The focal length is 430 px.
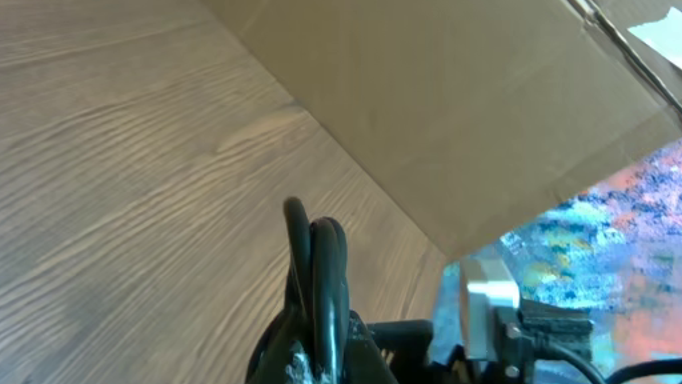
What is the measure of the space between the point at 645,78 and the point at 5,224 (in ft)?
2.569

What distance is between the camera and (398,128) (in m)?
0.770

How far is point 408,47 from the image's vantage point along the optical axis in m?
0.699

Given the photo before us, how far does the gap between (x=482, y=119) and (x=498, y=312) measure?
55.5cm

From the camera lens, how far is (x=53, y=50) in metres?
0.525

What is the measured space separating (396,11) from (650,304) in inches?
26.25

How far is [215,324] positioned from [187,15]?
0.548 meters

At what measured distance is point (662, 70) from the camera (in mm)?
587

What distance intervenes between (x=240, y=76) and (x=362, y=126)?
0.236 meters

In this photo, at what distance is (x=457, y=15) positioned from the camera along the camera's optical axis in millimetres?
650

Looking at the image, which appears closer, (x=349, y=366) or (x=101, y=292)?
(x=349, y=366)

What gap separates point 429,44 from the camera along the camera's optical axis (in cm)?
68.5

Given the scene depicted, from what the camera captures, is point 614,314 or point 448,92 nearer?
point 448,92

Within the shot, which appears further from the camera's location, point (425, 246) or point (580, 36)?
point (425, 246)

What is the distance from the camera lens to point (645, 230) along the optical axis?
0.710 meters

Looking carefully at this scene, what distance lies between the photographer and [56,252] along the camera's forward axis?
0.406m

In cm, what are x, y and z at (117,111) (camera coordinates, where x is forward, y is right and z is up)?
(54.0, -28.4, 10.3)

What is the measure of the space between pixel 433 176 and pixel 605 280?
13.90 inches

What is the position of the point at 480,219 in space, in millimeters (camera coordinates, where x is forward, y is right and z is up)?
(793, 252, -49)

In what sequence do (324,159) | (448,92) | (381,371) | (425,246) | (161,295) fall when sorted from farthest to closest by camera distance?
1. (425,246)
2. (324,159)
3. (448,92)
4. (161,295)
5. (381,371)

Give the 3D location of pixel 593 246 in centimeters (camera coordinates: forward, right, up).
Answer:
(75.5, 43.6, -9.3)

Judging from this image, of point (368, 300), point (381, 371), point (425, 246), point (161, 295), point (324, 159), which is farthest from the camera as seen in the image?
point (425, 246)

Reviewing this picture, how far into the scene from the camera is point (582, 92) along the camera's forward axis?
2.088 feet
